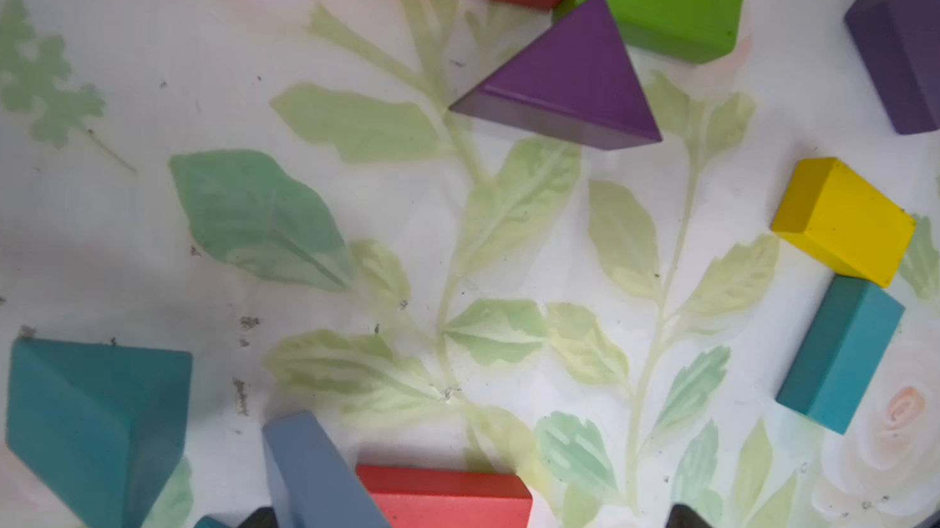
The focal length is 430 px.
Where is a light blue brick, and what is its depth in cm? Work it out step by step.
Location: (839, 355)
Edges: (809, 417), (874, 283)
Size in the image = sqrt((874 - 809)**2 + (417 - 283)**2) = 149 px
True size ~ 6.0 cm
Distance = focal length * true size / size in the image = 430 * 6.0 / 149 = 17.3 cm
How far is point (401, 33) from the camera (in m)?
0.12
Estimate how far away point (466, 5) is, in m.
0.13
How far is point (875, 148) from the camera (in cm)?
19.0
